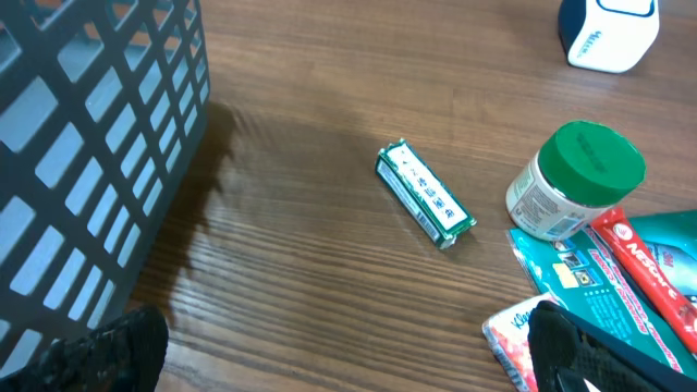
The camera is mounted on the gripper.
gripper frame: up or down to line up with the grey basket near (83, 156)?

Up.

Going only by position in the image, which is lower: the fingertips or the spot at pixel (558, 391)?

The spot at pixel (558, 391).

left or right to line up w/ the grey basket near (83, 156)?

Left.

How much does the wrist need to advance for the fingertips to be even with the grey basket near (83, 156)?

~7.5cm.

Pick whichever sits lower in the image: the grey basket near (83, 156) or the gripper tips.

The gripper tips.

